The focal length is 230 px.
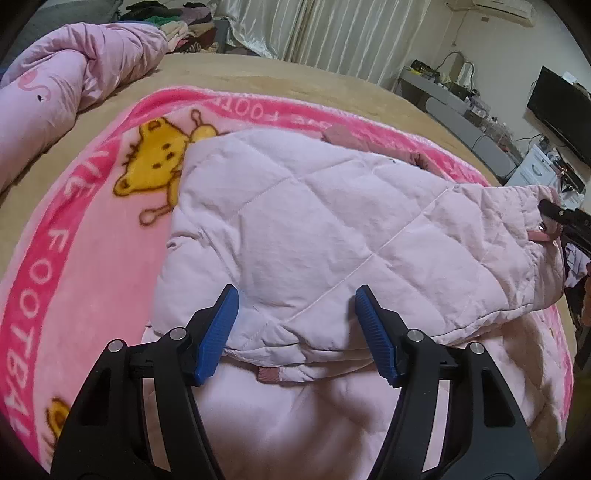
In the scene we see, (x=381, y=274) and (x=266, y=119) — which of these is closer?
(x=381, y=274)

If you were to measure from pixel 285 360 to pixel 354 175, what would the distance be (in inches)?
5.73

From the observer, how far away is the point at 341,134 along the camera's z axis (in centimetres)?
30.6

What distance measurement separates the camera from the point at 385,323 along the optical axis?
0.082m

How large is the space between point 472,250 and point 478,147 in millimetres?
1818

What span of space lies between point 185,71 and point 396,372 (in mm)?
1009

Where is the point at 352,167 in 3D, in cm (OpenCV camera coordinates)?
(5.0, -5.9, 18.8)

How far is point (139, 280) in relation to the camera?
0.162 metres

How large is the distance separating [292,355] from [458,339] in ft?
0.361

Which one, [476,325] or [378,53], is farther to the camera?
[378,53]

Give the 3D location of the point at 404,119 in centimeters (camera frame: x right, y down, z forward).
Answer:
(42.5, -45.1, 73.3)

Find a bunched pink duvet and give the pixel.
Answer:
[74,74]

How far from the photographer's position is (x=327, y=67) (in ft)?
6.531

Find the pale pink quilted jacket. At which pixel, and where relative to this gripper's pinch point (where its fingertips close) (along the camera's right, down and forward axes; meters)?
(296, 222), offset (0.001, -0.043, 0.009)

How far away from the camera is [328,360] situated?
4.28 inches

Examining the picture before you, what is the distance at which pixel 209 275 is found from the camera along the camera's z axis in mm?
120

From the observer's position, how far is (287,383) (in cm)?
11.8

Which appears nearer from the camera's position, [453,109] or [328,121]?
[328,121]

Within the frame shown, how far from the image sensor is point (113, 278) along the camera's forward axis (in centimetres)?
15.4
